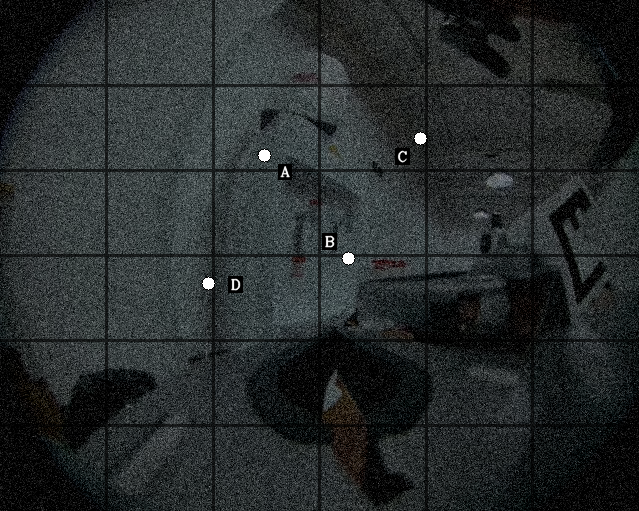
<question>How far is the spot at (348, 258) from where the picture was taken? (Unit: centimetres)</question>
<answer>40cm</answer>
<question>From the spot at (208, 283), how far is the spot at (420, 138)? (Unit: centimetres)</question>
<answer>355cm</answer>
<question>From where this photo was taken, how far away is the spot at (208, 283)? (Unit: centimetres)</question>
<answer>47cm</answer>
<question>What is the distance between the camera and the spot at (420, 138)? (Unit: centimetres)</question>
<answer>207cm</answer>
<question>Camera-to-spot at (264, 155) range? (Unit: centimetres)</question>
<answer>23cm</answer>
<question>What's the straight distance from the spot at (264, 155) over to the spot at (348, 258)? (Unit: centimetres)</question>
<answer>31cm</answer>
